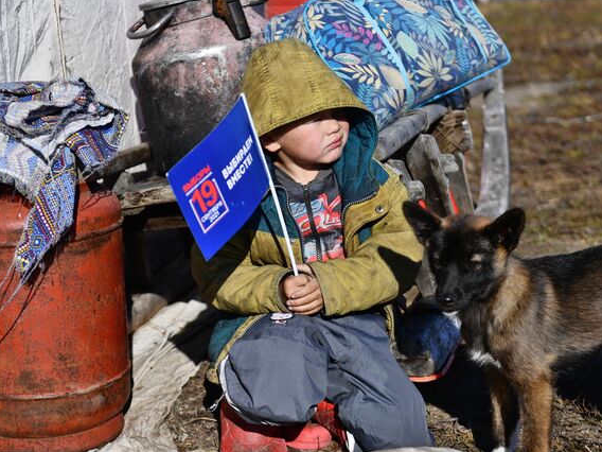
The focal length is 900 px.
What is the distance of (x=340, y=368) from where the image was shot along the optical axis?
12.3 feet

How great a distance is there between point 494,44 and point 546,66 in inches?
451

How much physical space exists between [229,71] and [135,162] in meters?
0.75

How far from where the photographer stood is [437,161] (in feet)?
16.6

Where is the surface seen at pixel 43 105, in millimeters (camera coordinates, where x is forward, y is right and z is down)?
(3606, -1037, -486)

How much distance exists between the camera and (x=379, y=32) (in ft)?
15.2

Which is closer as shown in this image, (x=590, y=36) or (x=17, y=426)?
(x=17, y=426)

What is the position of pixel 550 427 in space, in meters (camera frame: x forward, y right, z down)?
(3.59, 0.99, 0.79)

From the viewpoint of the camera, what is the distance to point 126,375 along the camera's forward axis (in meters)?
4.05

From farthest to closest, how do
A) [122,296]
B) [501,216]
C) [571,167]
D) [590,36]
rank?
1. [590,36]
2. [571,167]
3. [122,296]
4. [501,216]

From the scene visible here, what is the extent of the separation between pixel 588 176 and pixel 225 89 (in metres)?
5.04

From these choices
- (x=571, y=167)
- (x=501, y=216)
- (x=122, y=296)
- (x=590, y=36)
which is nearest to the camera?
(x=501, y=216)

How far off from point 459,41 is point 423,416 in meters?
2.20

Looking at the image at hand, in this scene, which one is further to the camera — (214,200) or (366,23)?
(366,23)

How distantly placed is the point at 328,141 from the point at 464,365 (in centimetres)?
174

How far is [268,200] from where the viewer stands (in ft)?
12.2

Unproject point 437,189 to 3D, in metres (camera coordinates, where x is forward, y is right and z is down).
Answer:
(5.08, 0.77, -0.21)

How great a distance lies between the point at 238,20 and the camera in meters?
4.51

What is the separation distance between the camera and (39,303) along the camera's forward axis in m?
3.65

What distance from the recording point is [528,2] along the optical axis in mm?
30739

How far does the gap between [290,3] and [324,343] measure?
2.98 metres

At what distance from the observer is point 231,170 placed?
3.33m

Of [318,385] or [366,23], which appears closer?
[318,385]
